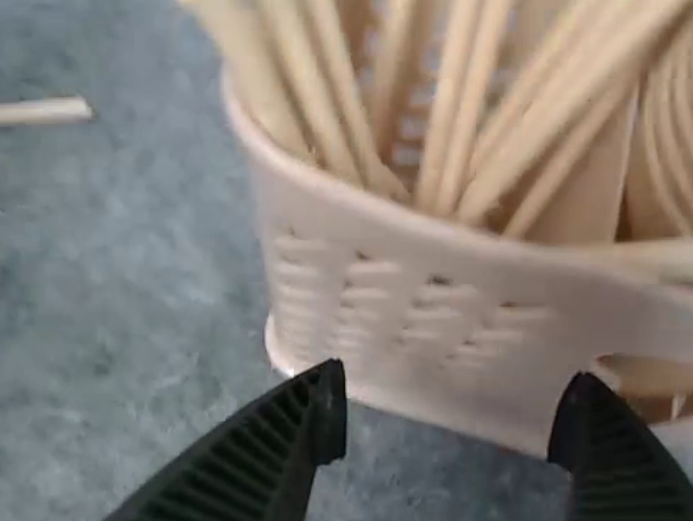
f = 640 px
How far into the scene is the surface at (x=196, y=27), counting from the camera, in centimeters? 29.3 centimeters
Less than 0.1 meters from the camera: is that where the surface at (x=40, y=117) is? no
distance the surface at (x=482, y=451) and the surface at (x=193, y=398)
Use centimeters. 10.6 centimeters
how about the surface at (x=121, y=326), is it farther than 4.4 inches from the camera yes
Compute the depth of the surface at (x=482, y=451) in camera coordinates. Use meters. 0.233 meters
